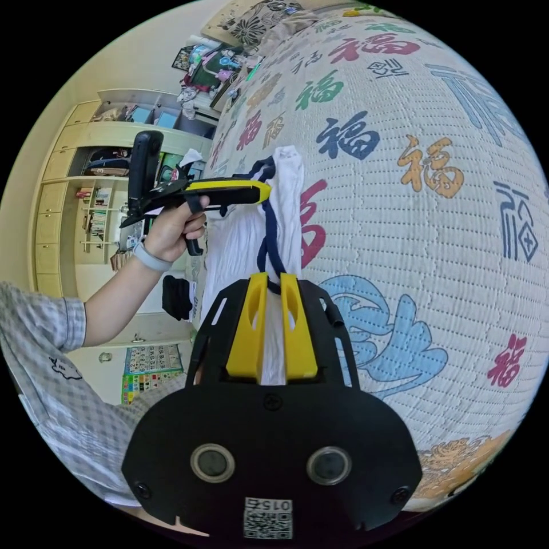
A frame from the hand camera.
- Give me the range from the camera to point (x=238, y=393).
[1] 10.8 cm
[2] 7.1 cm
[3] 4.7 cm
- 3
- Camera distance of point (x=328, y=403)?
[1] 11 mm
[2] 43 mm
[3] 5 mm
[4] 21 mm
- 2
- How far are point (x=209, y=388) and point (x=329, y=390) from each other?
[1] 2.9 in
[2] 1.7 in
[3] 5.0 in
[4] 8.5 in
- 2
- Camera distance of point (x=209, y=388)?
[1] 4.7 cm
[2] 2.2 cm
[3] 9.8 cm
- 1
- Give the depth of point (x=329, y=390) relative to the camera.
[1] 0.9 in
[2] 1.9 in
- 2
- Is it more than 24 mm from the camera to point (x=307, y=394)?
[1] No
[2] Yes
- 2
